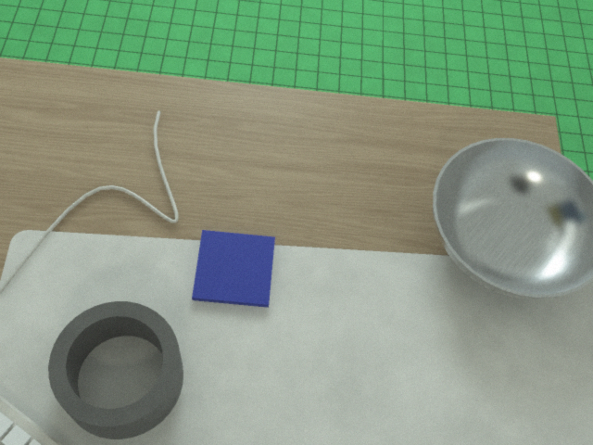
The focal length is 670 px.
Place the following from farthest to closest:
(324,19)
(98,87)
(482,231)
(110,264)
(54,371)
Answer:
(324,19) → (98,87) → (482,231) → (110,264) → (54,371)

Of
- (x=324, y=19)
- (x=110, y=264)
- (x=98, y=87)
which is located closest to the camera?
(x=110, y=264)

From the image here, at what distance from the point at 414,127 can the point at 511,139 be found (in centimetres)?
11.1

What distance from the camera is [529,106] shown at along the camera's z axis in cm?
167.0

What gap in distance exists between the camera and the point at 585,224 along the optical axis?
66.4 centimetres

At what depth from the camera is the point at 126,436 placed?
0.550 meters

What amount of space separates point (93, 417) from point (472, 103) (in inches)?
53.50

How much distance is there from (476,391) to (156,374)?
0.284m

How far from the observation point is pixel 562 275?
0.645 meters

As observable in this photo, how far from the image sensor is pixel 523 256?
669mm

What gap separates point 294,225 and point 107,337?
0.207 metres

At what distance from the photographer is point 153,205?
2.190 ft

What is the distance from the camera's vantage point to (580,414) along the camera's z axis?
0.600 meters

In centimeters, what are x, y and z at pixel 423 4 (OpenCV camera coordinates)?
(34.3, -58.7, 181.4)

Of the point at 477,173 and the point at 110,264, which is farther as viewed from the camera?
the point at 477,173

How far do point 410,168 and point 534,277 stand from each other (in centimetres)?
16.8

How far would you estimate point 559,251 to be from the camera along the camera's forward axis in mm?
668

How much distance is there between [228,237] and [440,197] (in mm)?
211

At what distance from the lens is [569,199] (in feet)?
2.230

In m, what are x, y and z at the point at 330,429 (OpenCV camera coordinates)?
(0.029, 0.177, 0.575)

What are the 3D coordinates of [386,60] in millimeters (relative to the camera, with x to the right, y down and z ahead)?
(228, -409, 1703)

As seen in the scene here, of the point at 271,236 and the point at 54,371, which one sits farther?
the point at 271,236
